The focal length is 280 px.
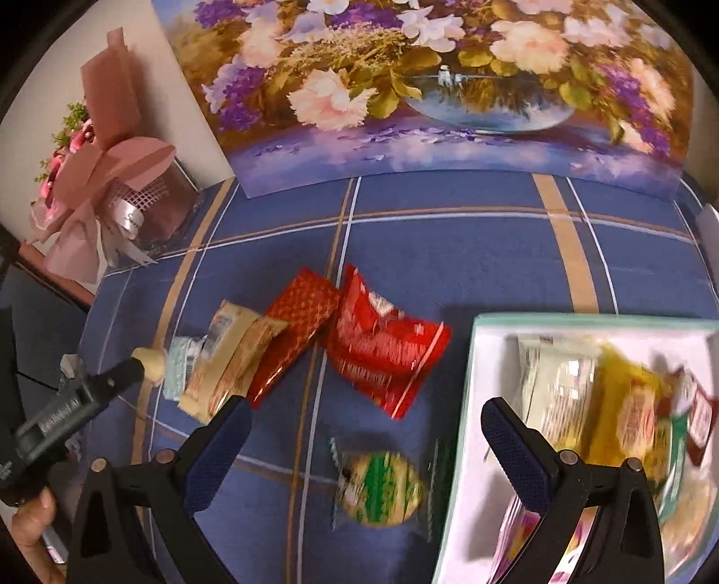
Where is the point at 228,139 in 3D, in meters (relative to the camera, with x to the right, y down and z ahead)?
(-0.161, -0.212, 0.250)

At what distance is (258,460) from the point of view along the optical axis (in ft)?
0.605

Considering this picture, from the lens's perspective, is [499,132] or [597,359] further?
[499,132]

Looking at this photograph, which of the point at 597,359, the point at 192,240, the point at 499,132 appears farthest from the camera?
the point at 192,240

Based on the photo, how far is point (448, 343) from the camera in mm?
185

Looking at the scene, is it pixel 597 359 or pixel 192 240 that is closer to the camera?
pixel 597 359

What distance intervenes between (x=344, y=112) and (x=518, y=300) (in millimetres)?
236

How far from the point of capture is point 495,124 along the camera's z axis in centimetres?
19.6

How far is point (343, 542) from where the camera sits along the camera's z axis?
14.4cm

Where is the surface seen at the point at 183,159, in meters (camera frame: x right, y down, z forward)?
(-0.304, -0.264, 0.334)

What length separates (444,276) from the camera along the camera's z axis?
207 mm

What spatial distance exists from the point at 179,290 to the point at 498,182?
1.285 feet

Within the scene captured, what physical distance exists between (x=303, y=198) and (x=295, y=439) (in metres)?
0.253

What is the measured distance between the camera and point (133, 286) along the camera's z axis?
35.1 centimetres

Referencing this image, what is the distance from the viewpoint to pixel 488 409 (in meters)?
0.094

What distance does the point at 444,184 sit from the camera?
0.811ft

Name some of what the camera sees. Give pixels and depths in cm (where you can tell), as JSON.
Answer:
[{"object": "pink paper bouquet", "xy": [104, 180]}, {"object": "crinkled red foil bags", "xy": [382, 355], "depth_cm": 14.8}, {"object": "flower painting", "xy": [427, 90], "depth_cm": 18.5}]

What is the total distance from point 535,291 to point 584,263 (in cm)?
6.2
